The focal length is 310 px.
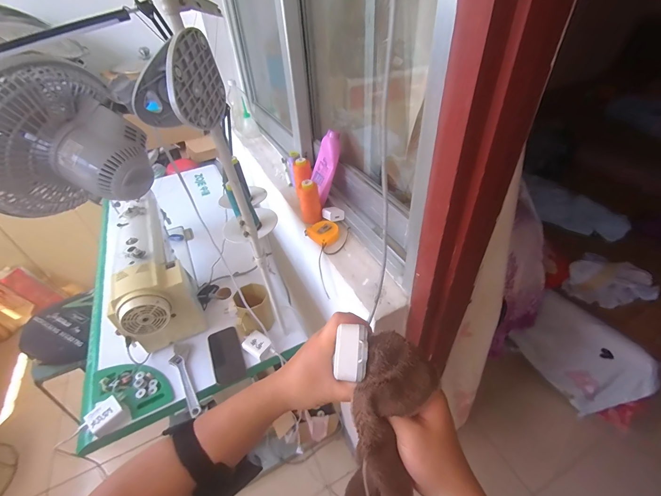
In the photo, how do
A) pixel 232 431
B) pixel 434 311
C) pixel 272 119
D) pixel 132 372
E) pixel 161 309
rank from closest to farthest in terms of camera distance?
pixel 232 431
pixel 434 311
pixel 161 309
pixel 132 372
pixel 272 119

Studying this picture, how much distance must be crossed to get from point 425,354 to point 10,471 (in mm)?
1773

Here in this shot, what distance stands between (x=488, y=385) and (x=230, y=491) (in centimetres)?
137.9

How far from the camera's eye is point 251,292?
2.653ft

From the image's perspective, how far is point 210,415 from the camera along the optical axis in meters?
0.343

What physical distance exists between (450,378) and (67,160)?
1063 mm

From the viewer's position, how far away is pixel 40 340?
1.118 m

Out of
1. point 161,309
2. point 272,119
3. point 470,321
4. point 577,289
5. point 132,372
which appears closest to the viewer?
point 161,309

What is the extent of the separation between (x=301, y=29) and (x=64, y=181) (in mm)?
606

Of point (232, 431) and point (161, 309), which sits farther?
point (161, 309)

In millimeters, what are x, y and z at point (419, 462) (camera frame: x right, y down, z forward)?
(76, 182, 266)

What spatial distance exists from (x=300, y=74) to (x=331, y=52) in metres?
0.104

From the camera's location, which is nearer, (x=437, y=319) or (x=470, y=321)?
(x=437, y=319)

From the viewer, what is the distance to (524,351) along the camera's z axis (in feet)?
4.659

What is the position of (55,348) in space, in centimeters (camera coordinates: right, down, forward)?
(-96.2, 35.3, 109.3)

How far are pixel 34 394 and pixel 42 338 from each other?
0.647m

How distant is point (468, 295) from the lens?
59.0 centimetres

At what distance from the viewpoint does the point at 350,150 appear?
848 millimetres

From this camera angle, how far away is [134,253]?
0.736 meters

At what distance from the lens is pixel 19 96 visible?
0.356 meters

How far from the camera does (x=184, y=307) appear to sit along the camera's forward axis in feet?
2.474

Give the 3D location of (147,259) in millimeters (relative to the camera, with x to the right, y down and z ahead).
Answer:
(-433, 26, 742)

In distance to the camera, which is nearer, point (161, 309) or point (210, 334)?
point (161, 309)
